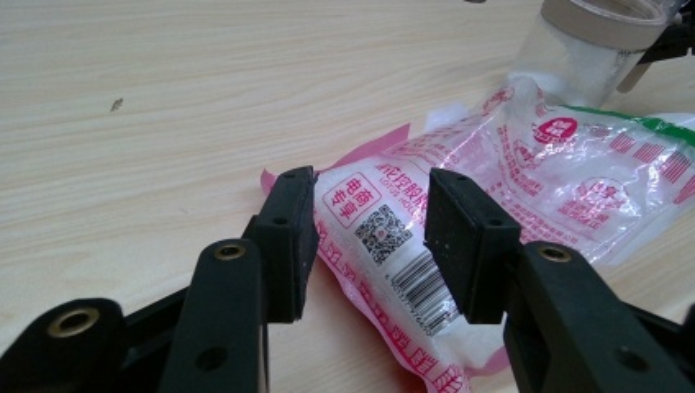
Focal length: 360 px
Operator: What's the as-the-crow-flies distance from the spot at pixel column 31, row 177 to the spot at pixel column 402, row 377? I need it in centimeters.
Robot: 22.6 centimeters
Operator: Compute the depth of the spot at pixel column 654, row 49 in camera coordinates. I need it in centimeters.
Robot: 27.8 centimeters
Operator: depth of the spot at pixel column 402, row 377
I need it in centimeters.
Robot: 15.8 centimeters
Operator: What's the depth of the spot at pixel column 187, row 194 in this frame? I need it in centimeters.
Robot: 20.7 centimeters
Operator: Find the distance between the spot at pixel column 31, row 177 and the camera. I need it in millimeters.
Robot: 199 millimeters
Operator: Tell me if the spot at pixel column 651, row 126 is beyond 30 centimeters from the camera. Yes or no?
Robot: no
